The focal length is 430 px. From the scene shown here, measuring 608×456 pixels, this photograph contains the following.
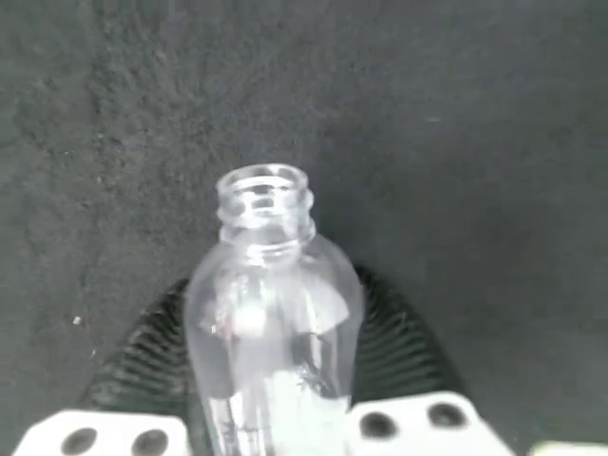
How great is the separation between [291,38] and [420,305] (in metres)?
0.10

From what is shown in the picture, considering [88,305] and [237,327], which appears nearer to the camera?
[237,327]

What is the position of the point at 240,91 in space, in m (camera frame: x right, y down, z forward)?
(-0.015, -0.035, 0.116)

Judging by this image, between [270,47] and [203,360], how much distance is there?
0.08 metres

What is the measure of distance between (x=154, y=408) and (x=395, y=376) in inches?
1.89

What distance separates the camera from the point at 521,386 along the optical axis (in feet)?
0.55

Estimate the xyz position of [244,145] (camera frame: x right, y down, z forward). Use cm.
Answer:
(-1.5, -2.2, 12.2)

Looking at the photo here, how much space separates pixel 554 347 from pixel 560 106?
89 mm

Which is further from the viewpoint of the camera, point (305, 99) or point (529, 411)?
point (529, 411)

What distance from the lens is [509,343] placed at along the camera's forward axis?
157 millimetres

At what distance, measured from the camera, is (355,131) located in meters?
0.12

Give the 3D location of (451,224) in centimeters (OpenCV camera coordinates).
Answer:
(4.8, 0.0, 13.5)

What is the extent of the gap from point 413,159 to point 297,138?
3.4cm

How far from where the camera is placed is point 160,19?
0.11 m

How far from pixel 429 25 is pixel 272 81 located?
0.139ft

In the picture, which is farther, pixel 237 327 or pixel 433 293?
pixel 433 293

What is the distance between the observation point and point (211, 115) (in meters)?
0.12

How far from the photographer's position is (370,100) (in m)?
0.12

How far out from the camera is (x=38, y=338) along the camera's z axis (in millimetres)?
150

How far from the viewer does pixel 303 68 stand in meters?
0.11

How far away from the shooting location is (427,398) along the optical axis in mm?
81
